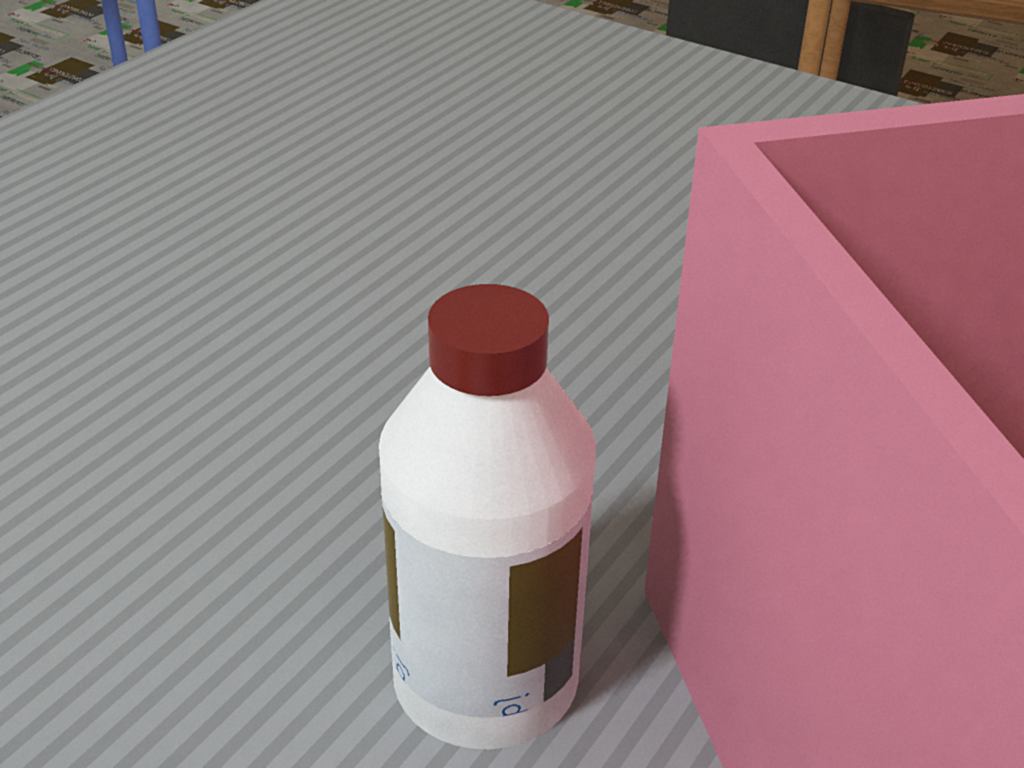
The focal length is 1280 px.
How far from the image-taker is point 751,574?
329 mm

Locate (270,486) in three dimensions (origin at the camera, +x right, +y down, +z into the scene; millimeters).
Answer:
(-88, 37, 463)

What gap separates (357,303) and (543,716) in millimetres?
237

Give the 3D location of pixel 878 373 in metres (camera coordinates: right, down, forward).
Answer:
(0.071, -0.002, 0.248)

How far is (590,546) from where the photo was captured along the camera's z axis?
0.442 m

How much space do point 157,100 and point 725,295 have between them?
0.483 metres

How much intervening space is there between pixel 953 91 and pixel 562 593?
2.328 meters

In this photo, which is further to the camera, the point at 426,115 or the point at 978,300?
the point at 426,115

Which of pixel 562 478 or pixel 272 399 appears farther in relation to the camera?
pixel 272 399

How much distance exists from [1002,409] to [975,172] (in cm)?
9.3

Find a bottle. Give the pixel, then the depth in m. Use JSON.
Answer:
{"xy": [486, 526], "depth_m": 0.319}

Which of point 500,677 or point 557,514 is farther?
point 500,677

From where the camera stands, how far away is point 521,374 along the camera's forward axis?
31.0 centimetres

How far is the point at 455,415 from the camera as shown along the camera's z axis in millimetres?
316

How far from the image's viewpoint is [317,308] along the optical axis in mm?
553

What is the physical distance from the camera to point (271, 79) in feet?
2.406

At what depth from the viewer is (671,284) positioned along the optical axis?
0.573m

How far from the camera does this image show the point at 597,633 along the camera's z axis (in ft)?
1.350
